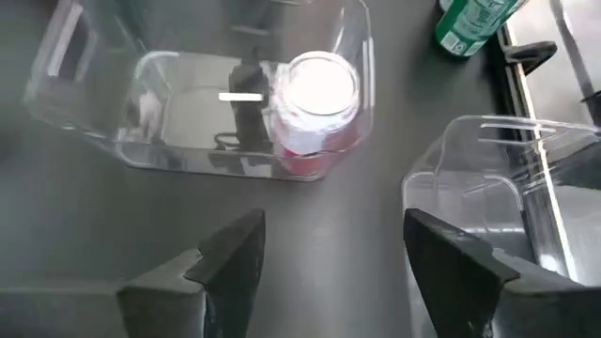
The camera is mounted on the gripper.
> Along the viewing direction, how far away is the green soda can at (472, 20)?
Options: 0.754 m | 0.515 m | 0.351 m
0.351 m
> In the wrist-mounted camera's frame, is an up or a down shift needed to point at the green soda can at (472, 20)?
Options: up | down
up
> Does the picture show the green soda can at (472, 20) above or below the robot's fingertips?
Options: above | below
above
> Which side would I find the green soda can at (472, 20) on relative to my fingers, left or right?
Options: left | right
right
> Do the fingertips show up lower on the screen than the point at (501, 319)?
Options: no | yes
no
